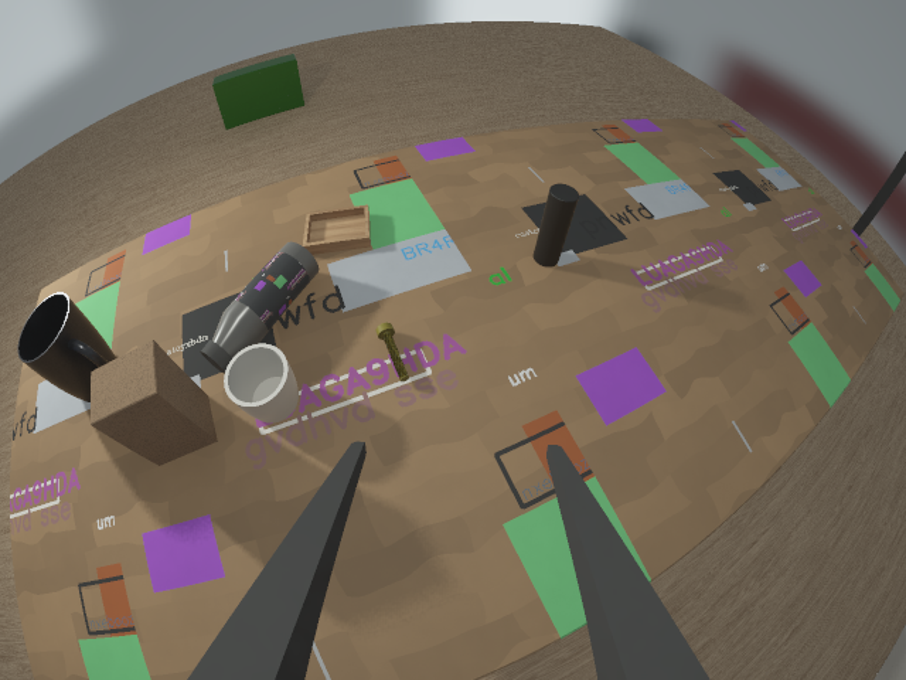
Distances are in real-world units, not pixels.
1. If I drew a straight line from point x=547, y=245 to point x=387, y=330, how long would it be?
6.8 inches
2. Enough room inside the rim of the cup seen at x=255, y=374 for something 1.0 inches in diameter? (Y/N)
Y
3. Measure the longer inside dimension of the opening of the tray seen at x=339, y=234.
2.5 inches
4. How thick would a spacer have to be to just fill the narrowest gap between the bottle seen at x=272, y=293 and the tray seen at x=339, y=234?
0.8 inches
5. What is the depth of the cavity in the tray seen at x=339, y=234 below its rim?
0.4 inches
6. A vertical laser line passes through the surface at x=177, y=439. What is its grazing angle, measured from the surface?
0°
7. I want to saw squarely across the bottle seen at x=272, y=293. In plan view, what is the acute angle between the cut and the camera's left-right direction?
23°
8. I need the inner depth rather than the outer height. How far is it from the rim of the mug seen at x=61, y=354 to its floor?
3.6 inches
